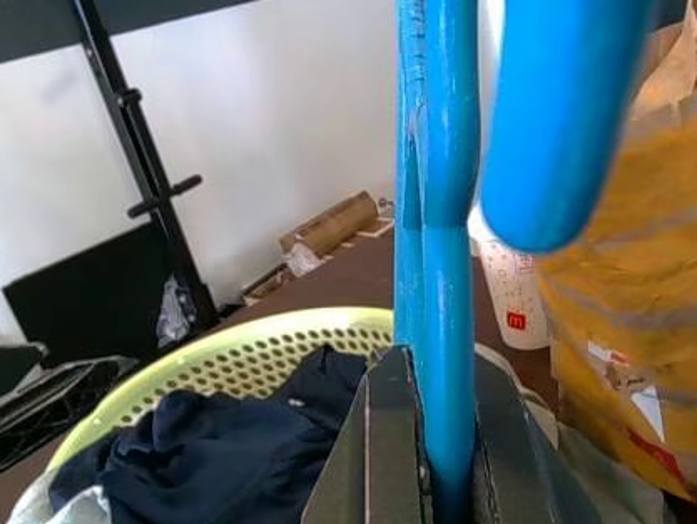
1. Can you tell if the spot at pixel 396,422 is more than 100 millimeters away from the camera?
no
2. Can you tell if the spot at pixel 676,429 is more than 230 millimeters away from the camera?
yes
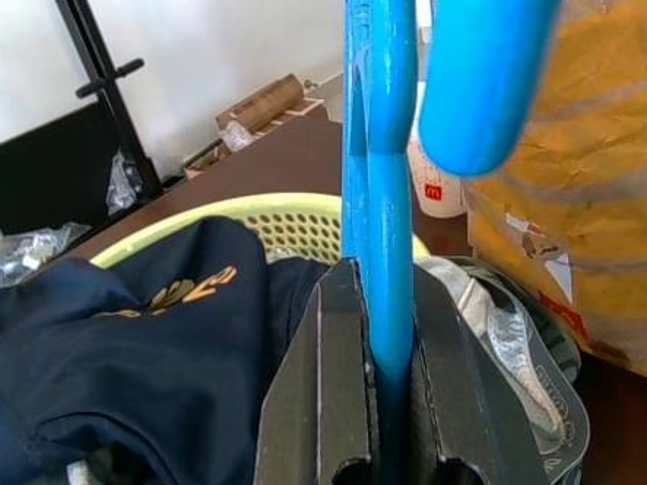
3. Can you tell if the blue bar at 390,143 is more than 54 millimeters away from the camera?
yes
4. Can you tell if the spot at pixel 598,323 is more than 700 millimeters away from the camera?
no
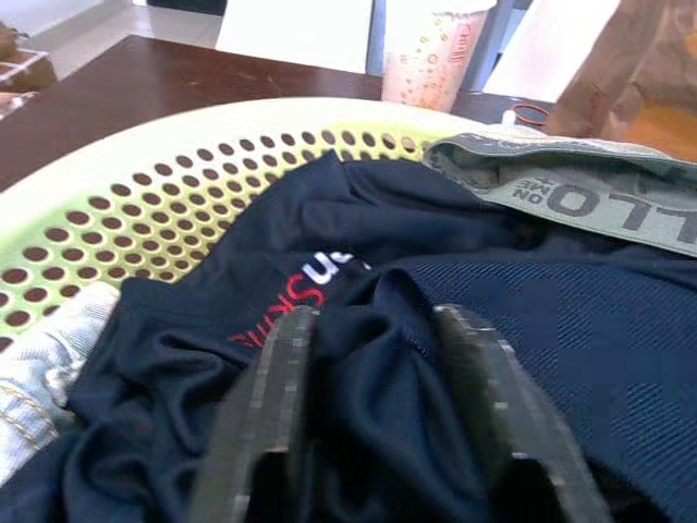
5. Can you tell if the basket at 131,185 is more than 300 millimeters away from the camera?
no
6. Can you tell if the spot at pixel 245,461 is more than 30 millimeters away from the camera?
yes
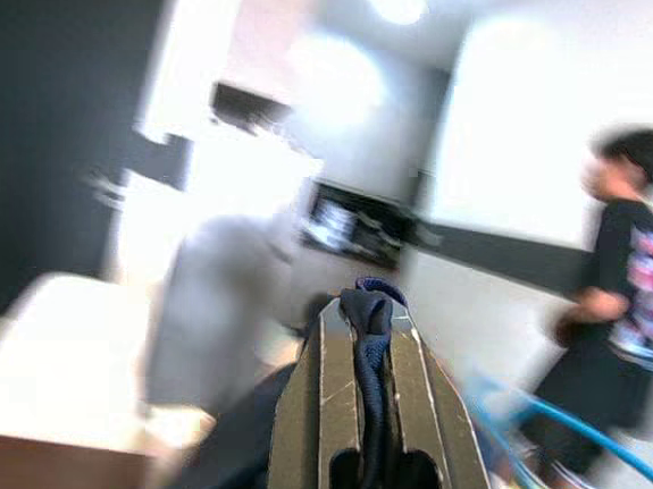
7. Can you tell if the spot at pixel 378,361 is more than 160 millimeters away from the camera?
no
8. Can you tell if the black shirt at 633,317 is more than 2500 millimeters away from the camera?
no
